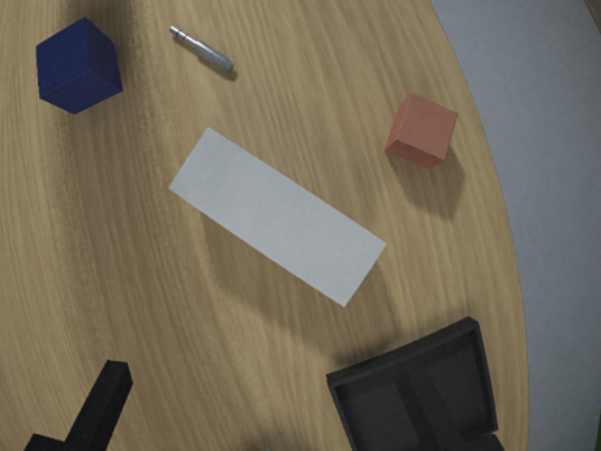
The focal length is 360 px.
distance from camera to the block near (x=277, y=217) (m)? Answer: Maybe 0.186m.
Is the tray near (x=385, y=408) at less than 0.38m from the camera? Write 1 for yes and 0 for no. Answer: 1
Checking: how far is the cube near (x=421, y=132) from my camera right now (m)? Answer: The camera is 0.203m from the cube near (x=421, y=132).
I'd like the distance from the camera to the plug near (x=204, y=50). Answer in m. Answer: Close to 0.227m.
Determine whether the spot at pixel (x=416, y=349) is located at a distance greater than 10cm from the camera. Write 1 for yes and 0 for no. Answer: 1
